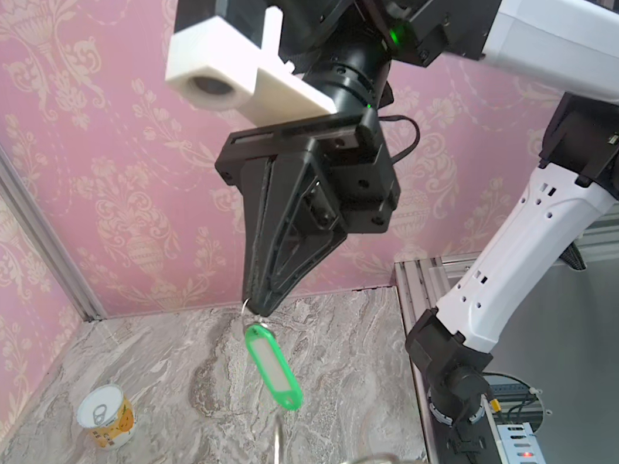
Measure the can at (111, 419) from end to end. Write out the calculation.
Real size ≈ 9.4 cm
Endpoints: (89, 394), (128, 439)
Apparent size = √((128 − 89)² + (439 − 394)²) = 60 px
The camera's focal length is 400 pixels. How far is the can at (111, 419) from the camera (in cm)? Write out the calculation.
Depth = focal length × real size ÷ apparent size = 400 × 9.4 ÷ 60 = 62.7 cm
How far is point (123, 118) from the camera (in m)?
0.702
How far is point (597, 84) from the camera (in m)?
0.317
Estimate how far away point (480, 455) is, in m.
0.484
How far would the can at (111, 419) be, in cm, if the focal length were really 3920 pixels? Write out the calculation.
Depth = focal length × real size ÷ apparent size = 3920 × 9.4 ÷ 60 = 614.1 cm
